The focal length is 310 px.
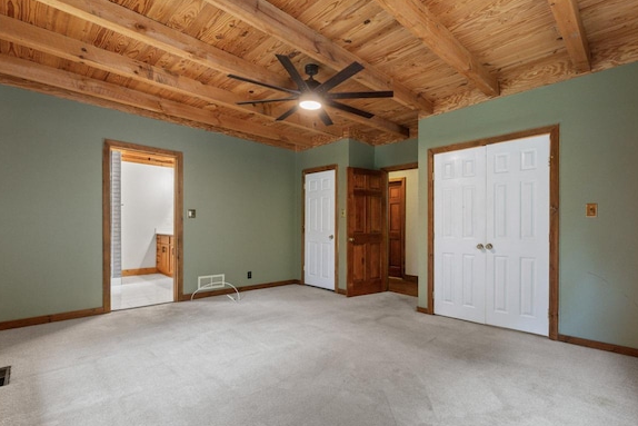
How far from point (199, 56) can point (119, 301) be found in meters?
3.79

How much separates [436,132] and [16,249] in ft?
17.0

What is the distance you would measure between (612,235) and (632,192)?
1.34ft

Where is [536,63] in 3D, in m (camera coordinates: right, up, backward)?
(2.27, 1.55, -3.18)

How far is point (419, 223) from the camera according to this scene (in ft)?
13.9

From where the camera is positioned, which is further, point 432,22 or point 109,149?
point 109,149

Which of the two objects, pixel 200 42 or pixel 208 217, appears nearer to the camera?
pixel 200 42

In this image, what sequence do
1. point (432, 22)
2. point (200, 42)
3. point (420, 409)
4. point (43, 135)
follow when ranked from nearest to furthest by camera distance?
point (420, 409) < point (432, 22) < point (200, 42) < point (43, 135)

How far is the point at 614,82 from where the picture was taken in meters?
2.81

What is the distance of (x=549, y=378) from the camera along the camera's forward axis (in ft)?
7.37

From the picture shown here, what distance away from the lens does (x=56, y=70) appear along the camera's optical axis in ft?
11.7

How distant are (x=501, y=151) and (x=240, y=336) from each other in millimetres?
3521

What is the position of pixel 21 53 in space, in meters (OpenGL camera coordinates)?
(-2.98, 1.59, -3.30)

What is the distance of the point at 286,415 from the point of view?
6.05ft

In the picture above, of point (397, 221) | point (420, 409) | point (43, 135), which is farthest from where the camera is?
point (397, 221)

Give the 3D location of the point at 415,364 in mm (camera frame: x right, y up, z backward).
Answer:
(806, -1263, -2505)

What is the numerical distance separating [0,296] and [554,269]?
5.89 m

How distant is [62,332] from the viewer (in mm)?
3403

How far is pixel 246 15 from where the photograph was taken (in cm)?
232

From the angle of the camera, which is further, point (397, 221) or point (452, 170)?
point (397, 221)

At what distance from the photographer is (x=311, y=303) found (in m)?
4.61

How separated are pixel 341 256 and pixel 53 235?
12.7ft

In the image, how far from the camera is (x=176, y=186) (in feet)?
16.0
